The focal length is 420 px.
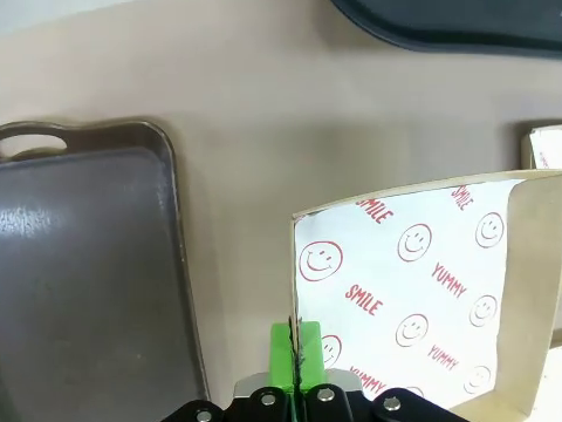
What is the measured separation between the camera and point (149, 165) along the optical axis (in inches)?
13.03

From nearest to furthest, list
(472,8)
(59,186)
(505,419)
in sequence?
(505,419), (472,8), (59,186)

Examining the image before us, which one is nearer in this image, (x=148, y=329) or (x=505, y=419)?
(x=505, y=419)

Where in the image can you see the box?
[432, 276]

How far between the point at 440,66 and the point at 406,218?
0.21 meters

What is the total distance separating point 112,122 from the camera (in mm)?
326

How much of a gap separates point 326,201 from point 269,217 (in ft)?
0.15

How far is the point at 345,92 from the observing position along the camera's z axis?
317 mm

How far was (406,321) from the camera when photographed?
164 mm

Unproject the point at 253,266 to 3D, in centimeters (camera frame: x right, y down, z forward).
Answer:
(-2.3, 4.6, 34.5)

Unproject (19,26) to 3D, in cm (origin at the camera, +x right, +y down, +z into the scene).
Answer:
(-24.5, -16.8, 31.2)

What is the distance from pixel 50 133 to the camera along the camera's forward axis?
30.6cm

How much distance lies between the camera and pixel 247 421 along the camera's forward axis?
3.57 inches

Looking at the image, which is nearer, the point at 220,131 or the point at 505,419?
the point at 505,419

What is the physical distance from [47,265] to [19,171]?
89mm

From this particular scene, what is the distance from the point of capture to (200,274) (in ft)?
1.14

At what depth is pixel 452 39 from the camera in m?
0.30

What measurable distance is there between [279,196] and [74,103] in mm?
193
